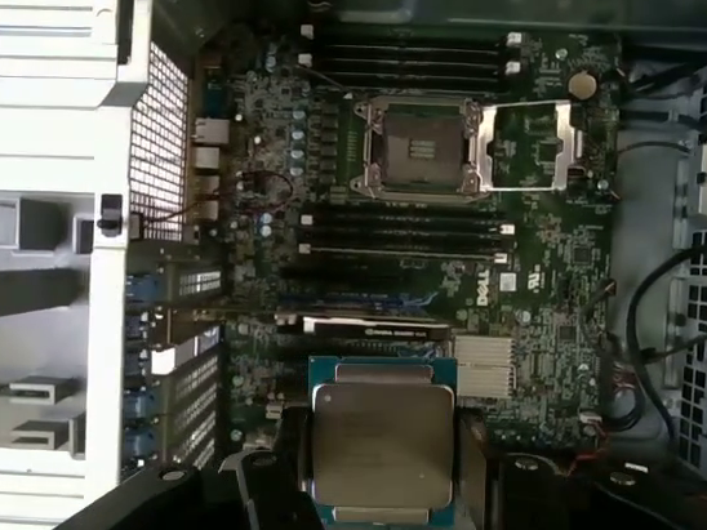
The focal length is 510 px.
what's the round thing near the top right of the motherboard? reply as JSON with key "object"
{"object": "coin cell battery"}
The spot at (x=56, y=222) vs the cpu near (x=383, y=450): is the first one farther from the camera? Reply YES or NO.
YES
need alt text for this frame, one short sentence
A gripper holds a processor above an open desktop computer with an empty, open socket.
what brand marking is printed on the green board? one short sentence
The board has DELL printed on it in white.
